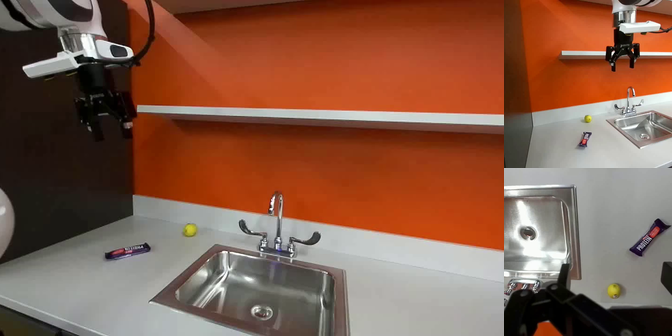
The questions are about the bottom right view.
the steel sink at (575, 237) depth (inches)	23
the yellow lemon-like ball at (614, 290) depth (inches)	27
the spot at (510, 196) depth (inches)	21
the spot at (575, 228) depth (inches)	23
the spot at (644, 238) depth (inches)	22
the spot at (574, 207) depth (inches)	21
